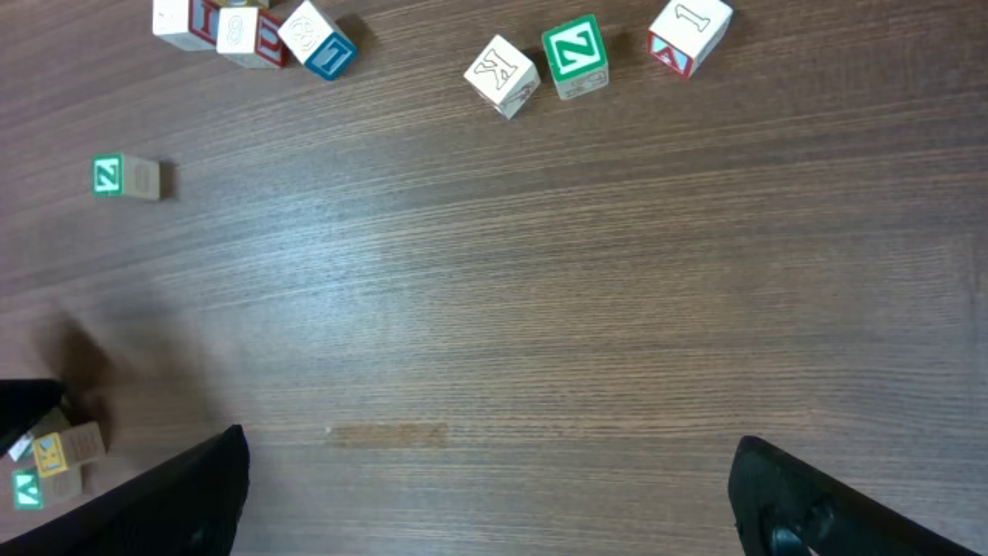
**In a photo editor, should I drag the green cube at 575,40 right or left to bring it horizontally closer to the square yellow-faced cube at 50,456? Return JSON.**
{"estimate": "left"}

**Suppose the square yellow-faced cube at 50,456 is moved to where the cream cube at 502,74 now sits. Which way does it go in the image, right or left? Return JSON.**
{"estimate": "right"}

